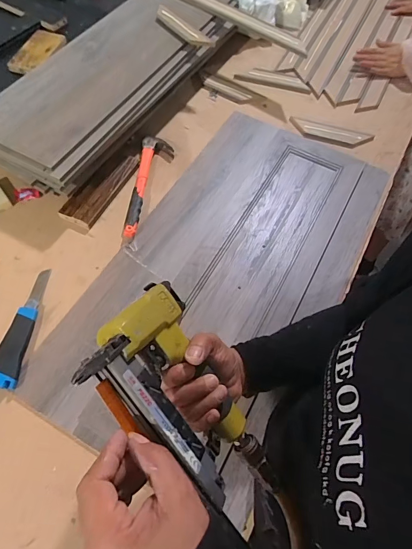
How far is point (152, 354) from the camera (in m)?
0.312
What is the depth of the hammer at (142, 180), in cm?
69.3
